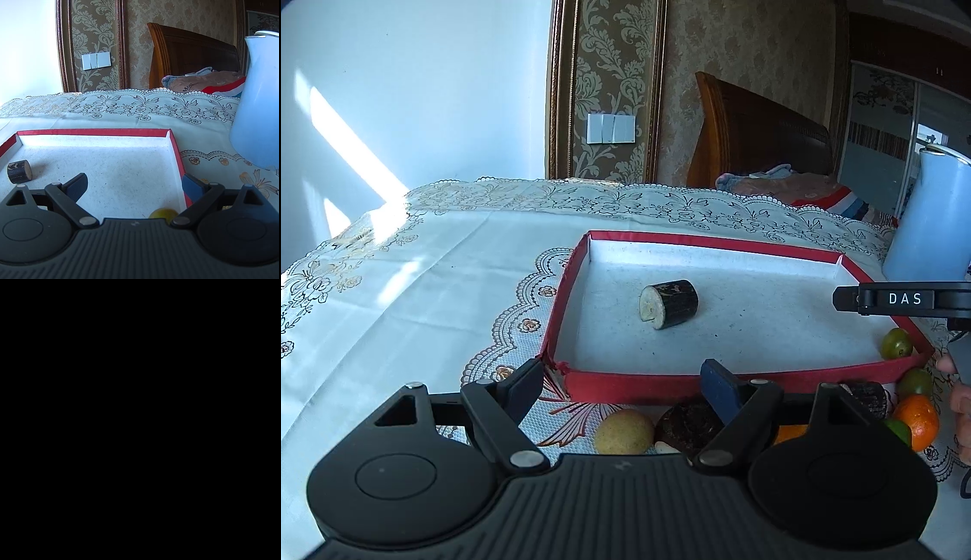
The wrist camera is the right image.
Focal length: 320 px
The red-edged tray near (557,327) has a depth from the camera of 8.1 in.
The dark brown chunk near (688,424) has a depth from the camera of 6.1 in.
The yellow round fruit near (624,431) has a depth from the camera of 5.9 in.
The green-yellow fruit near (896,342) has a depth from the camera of 8.1 in.
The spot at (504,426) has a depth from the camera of 2.8 in.
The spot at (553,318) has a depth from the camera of 8.0 in.
